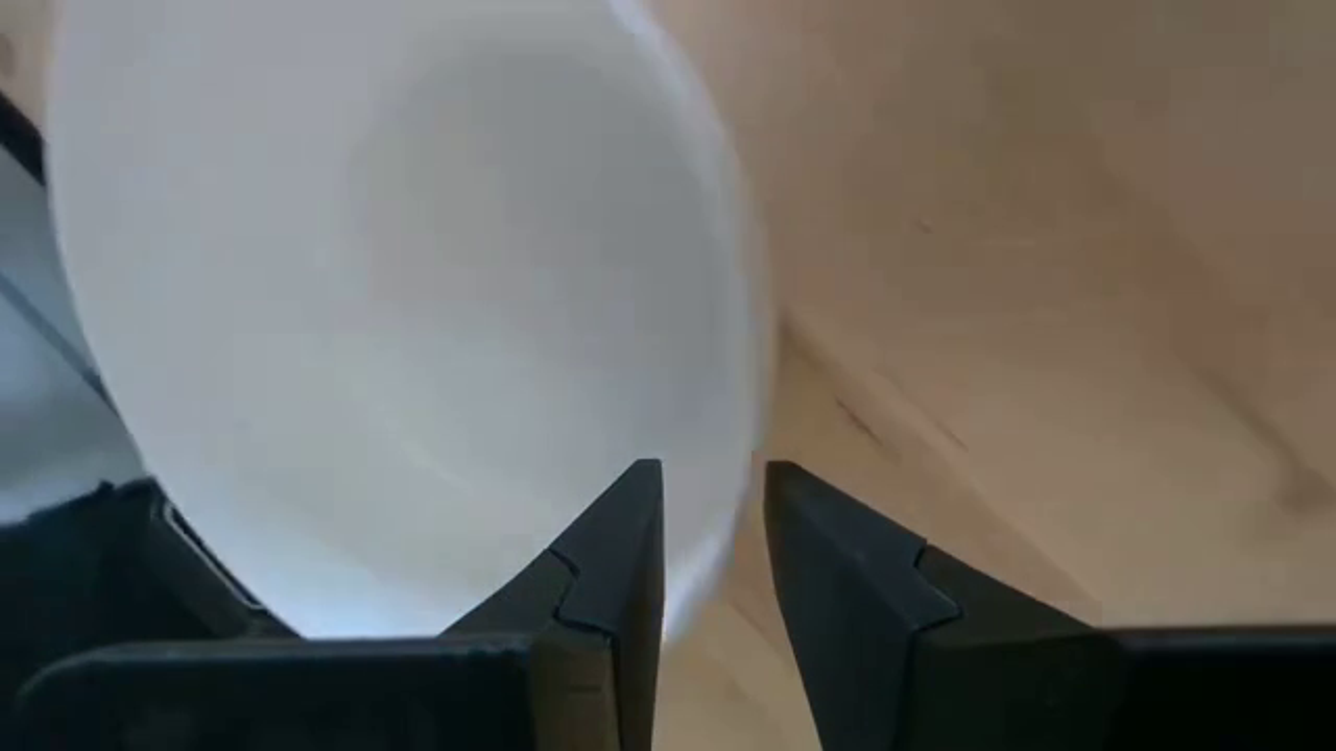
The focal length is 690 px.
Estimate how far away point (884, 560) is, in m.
0.07
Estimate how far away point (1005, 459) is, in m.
0.14
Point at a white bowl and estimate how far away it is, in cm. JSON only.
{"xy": [406, 228], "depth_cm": 17.7}
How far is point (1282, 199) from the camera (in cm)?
10.9
